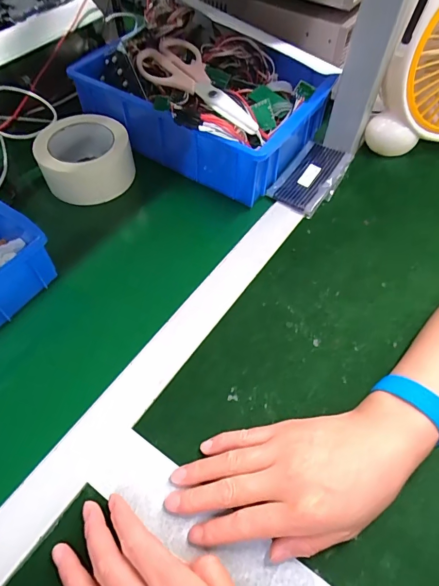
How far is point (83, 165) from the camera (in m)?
0.450
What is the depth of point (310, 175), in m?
0.471
